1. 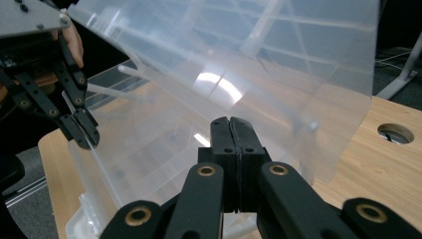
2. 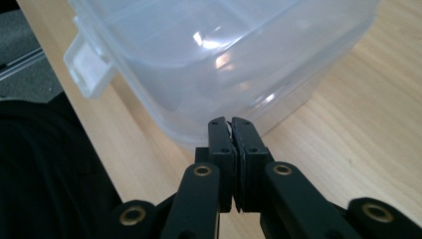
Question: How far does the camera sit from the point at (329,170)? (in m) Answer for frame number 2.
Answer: 0.23

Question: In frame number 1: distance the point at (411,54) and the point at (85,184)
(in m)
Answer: 1.82

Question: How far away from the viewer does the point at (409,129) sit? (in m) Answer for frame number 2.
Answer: 0.24

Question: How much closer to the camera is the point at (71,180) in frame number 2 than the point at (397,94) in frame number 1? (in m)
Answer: 1.08

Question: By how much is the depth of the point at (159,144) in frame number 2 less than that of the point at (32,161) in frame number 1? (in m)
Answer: 1.14

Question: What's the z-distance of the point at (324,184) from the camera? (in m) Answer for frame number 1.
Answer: 0.32

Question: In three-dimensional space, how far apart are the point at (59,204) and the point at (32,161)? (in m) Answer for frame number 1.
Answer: 1.36

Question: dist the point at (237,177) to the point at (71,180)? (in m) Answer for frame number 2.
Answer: 0.27

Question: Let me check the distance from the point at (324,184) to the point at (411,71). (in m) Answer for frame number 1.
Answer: 1.60

